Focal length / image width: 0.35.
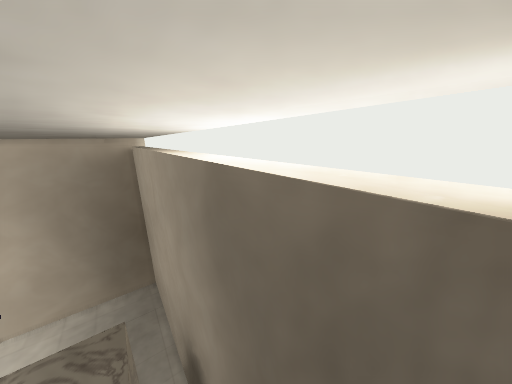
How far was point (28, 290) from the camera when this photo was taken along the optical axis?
212.6 centimetres

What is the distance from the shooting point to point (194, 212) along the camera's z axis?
677 millimetres

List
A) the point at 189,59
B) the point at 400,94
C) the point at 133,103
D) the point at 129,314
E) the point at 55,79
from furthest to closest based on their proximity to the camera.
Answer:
the point at 129,314 > the point at 133,103 > the point at 400,94 > the point at 55,79 > the point at 189,59

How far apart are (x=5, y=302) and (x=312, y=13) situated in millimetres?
3528

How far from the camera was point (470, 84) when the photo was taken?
191 mm

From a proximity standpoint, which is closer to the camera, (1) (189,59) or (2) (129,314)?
(1) (189,59)

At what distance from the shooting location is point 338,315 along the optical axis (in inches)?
9.53

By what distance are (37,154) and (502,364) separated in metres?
3.05

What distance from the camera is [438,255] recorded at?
0.501 ft

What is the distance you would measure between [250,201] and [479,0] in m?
0.32

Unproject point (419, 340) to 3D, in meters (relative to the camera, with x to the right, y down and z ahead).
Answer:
(0.146, 0.133, 0.173)

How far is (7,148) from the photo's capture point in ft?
6.05

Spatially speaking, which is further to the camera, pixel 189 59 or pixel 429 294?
pixel 429 294

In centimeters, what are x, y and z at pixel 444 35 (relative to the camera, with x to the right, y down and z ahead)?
(9.5, -7.9, 9.8)

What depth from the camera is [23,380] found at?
38.52 inches

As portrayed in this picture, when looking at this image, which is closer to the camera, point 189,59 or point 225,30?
point 225,30

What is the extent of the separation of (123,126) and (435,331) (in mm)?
803

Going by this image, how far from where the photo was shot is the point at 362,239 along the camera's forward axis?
0.659 feet

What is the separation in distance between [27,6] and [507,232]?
0.27m

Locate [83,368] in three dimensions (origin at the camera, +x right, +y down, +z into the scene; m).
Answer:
(-0.912, 0.933, 1.026)

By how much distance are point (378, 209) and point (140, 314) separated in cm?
307.7

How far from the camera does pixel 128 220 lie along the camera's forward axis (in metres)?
2.55

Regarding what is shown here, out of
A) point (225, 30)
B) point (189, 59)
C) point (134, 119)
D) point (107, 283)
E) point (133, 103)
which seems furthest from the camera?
point (107, 283)
